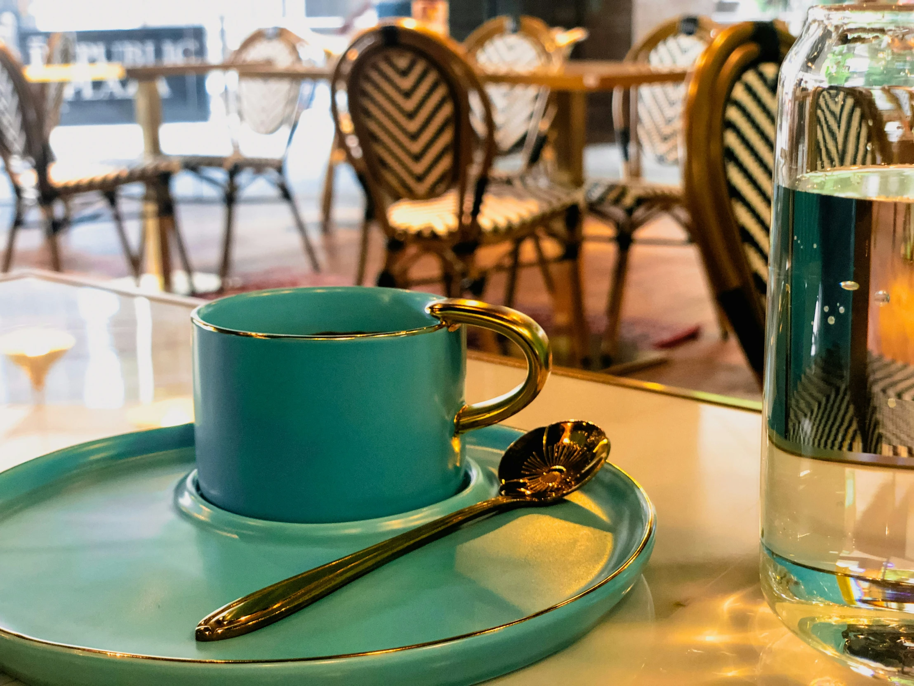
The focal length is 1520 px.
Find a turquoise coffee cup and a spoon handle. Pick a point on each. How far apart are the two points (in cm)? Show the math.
Turquoise coffee cup: at (343, 399), depth ≈ 41.7 cm
Spoon handle: at (333, 575), depth ≈ 39.9 cm
Offset in the image plane ≈ 4.6 cm
Depth offset = 41.7 - 39.9 = 1.8 cm
Straight-line distance = √(offset in the image plane² + depth offset²) = √(4.6² + 1.8²) = 4.9 cm
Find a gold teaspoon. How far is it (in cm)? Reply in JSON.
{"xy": [521, 488], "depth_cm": 45.0}
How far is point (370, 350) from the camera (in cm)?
41.7
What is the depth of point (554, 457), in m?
0.461
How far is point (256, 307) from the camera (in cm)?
46.9
